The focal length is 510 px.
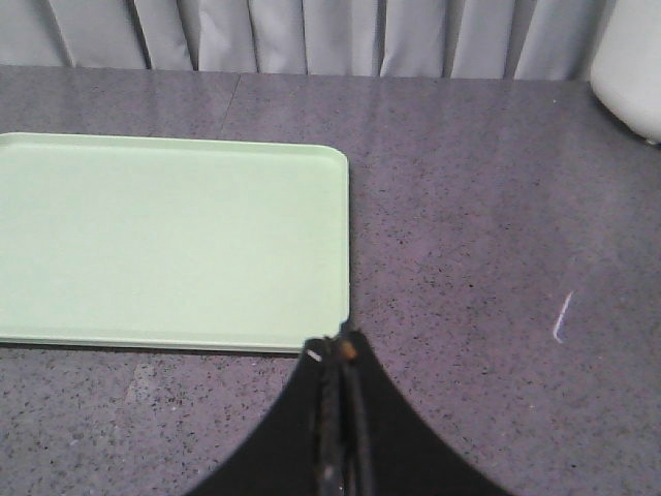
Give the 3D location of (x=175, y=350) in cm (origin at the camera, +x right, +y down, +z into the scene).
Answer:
(-10.1, 7.6, 33.9)

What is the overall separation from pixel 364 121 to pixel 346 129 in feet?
0.094

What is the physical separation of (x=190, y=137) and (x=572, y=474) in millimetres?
461

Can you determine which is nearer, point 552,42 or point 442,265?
point 442,265

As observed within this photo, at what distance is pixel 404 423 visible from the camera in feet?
0.255

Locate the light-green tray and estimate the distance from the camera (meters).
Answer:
(164, 237), 0.420 meters

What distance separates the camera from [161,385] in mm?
319

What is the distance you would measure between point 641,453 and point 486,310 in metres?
0.124

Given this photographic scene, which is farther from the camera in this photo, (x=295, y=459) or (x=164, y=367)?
(x=164, y=367)

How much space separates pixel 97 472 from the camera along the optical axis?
27.8cm

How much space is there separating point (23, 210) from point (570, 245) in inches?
18.38

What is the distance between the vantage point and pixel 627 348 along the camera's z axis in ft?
1.149

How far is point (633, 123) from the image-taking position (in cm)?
55.9

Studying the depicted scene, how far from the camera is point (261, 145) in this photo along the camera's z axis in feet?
1.728

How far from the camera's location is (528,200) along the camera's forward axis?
482 millimetres

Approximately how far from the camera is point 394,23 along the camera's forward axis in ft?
2.131

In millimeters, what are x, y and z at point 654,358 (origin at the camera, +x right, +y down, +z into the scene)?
(220, 82, 345)

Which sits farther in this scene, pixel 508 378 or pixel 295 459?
pixel 508 378
